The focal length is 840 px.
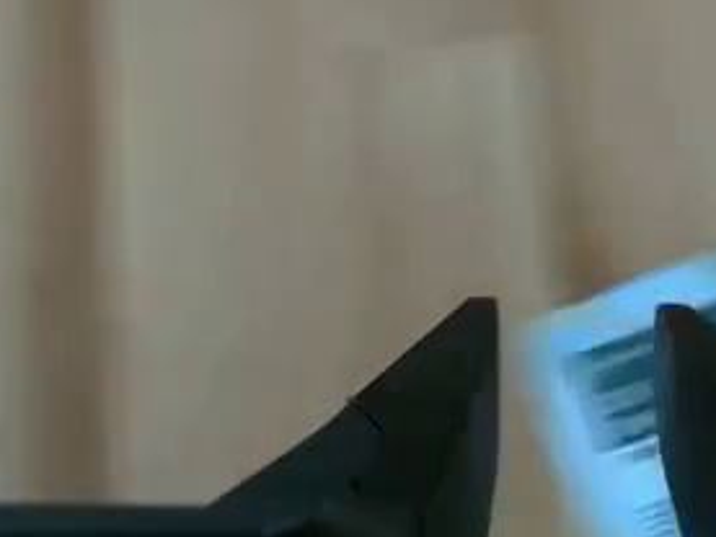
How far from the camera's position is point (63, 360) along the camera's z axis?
172mm

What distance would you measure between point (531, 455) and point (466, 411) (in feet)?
0.304

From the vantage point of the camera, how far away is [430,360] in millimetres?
87

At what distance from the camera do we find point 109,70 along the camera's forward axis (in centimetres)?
17.9

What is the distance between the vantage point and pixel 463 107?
0.564 ft

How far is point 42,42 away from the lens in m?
0.182

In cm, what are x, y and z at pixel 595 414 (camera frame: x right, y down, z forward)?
(4.6, 2.9, 16.0)

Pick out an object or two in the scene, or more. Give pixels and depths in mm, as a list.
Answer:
- nearer-to-centre packet [626,416]: 159 mm

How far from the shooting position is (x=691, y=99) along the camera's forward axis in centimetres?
16.8

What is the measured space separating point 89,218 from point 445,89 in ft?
0.246

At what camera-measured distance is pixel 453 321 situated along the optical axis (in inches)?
3.86

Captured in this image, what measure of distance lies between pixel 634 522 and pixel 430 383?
0.316ft

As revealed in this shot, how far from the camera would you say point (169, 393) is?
0.169 m

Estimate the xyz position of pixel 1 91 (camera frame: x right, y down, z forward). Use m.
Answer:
(-0.070, -0.036, 0.181)

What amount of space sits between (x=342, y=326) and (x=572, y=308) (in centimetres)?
4.5
